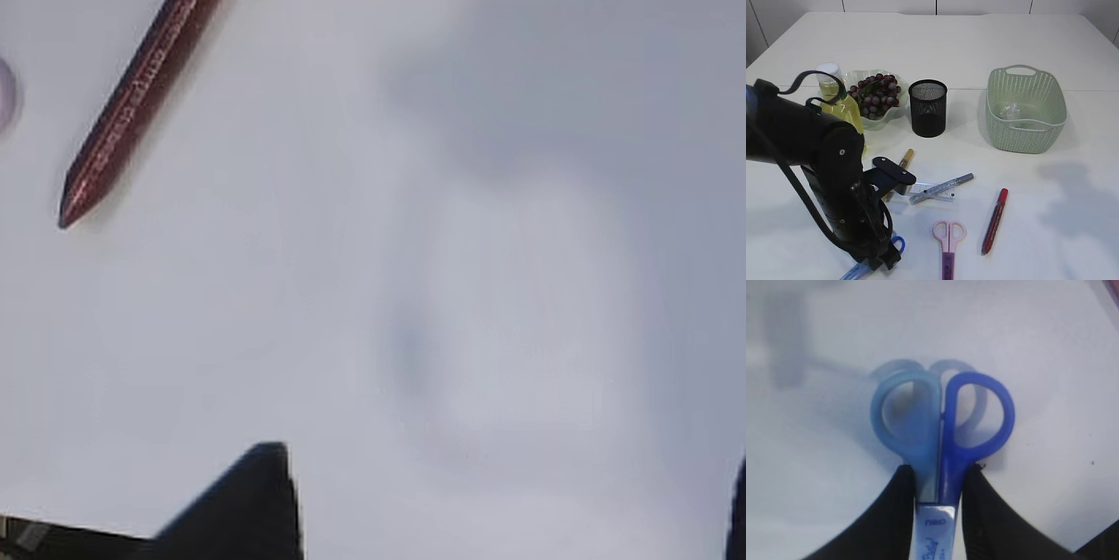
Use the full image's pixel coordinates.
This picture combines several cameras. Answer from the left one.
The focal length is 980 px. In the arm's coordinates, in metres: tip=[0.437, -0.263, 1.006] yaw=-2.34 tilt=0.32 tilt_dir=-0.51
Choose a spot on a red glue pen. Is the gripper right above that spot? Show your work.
Red glue pen: at (157, 58)
Going straight down, the gripper lands at: (551, 265)
Error right in the picture ≈ -0.133 m
Error up in the picture ≈ 0.068 m
Picture right, in the arm's axes = (cos(yaw), sin(yaw)) = (cos(-2.34), sin(-2.34)) = (-0.696, -0.718)
Picture up, in the arm's axes = (-sin(yaw), cos(yaw)) = (0.718, -0.696)
Move = error right · picture right + error up · picture up = -0.133 · (-0.696, -0.718) + 0.068 · (0.718, -0.696) = (0.141, 0.048) m
New position = tip + move = (0.437, -0.263) + (0.141, 0.048) = (0.578, -0.215) m
Length of the move = √(0.141² + 0.048²) = 0.149 m
Lined up (within 0.02 m)? 0.149 ≥ 0.02, so no
